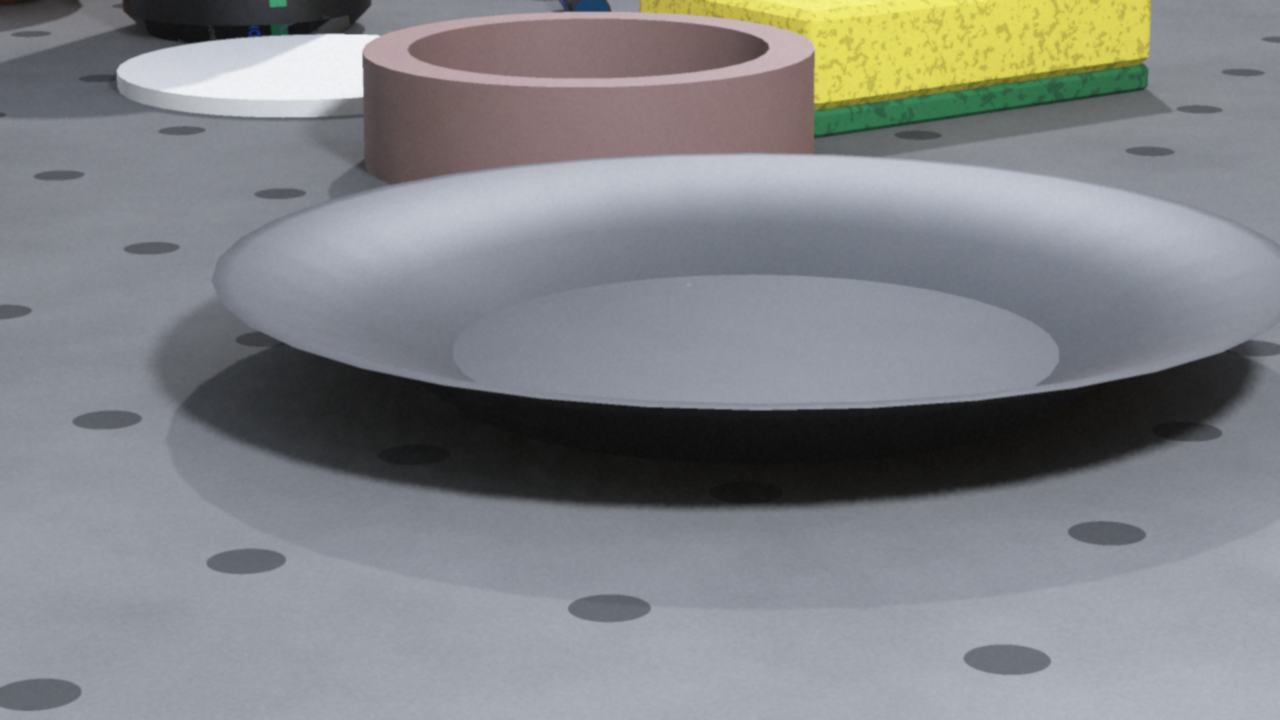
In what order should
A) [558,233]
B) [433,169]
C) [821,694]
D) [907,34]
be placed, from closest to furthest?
[821,694]
[558,233]
[433,169]
[907,34]

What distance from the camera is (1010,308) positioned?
52.8 cm

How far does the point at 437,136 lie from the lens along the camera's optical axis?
63.2 centimetres

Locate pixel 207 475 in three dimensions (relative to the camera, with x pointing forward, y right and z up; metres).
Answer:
(0.453, -0.062, -0.017)

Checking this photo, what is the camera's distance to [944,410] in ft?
1.449

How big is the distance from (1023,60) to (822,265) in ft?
0.602

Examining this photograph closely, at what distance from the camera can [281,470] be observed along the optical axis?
45.6 centimetres

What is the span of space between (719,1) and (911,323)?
0.674ft

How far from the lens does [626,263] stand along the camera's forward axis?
1.811ft

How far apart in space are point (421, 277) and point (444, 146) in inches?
4.20

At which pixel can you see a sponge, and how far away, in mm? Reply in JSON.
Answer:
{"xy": [949, 53], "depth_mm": 707}

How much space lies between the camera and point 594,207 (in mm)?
565

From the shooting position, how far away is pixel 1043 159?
668 mm

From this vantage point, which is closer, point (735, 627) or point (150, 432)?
point (735, 627)

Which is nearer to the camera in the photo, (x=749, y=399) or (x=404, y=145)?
(x=749, y=399)

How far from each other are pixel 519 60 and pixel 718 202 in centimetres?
14.2

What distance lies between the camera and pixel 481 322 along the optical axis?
0.521m

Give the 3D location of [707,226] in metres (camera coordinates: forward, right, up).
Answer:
(0.563, 0.012, 0.024)
